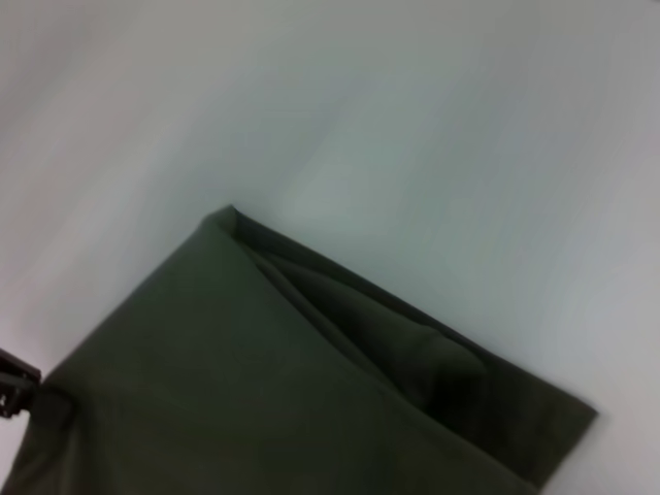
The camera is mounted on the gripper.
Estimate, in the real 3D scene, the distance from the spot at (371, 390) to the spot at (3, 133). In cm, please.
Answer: 43 centimetres.
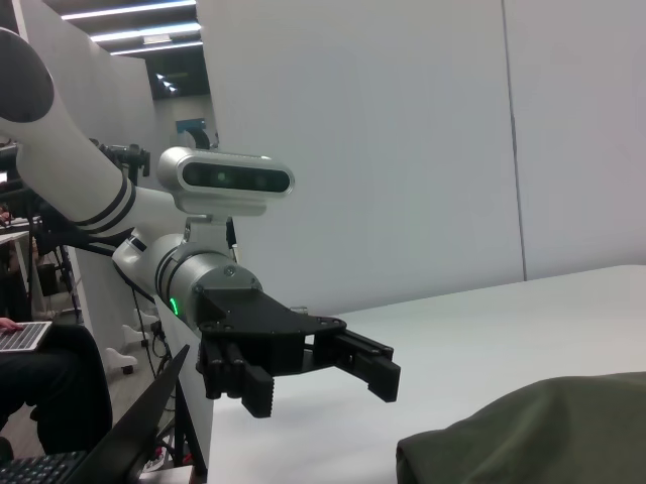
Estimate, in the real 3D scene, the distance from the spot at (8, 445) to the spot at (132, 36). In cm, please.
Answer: 402 centimetres.
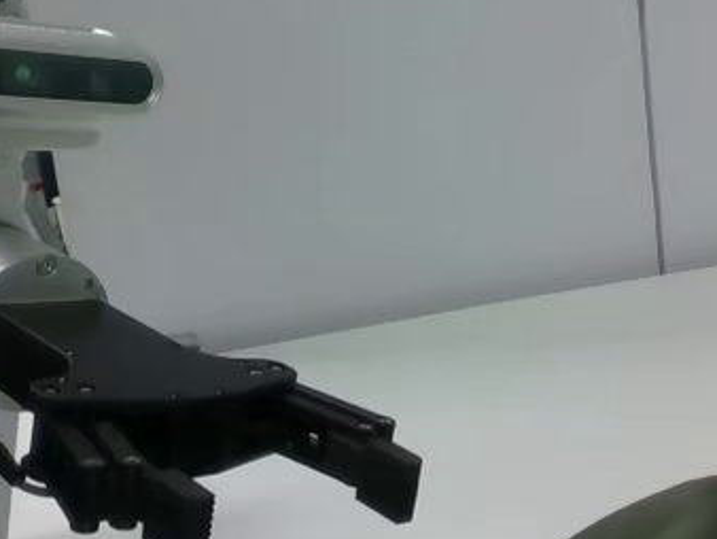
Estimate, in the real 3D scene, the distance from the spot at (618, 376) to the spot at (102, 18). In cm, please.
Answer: 38 centimetres.
